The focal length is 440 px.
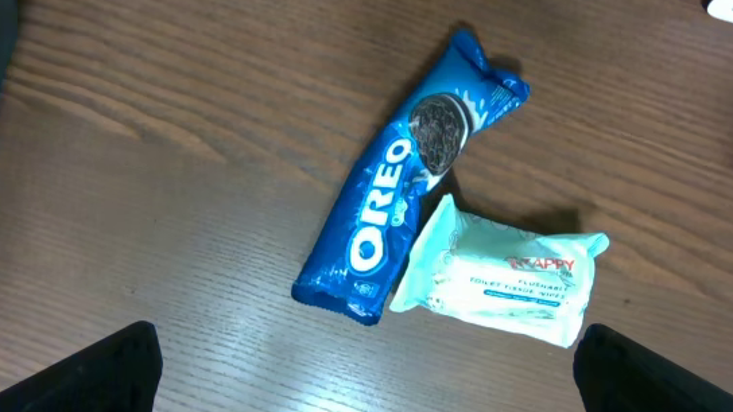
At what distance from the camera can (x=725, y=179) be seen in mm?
299

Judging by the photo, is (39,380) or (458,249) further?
(458,249)

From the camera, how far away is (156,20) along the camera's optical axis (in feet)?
0.93

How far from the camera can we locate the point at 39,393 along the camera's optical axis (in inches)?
2.60

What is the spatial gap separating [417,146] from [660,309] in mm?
211

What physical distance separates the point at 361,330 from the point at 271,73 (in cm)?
18.4

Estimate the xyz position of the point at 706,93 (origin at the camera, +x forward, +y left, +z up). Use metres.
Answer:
(0.293, -0.232, 0.077)

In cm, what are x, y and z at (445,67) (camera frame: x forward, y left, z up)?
(26.5, -4.8, 8.5)

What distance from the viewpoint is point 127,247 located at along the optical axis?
0.969 feet

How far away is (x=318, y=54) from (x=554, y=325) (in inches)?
9.12

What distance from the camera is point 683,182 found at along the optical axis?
0.30m

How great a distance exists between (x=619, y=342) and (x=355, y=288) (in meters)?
0.20

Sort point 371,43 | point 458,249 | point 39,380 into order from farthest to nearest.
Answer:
1. point 371,43
2. point 458,249
3. point 39,380

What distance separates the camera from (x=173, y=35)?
28.3 cm

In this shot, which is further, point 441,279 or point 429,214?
point 429,214

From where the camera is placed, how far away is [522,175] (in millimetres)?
296

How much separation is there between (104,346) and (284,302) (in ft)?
0.73

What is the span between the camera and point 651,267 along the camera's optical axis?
303mm

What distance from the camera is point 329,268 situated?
0.28 m

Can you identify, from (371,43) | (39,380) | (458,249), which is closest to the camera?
(39,380)

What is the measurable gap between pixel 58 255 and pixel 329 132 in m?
0.20

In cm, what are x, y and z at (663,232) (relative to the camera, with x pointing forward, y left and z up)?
(30.1, -20.6, -1.8)
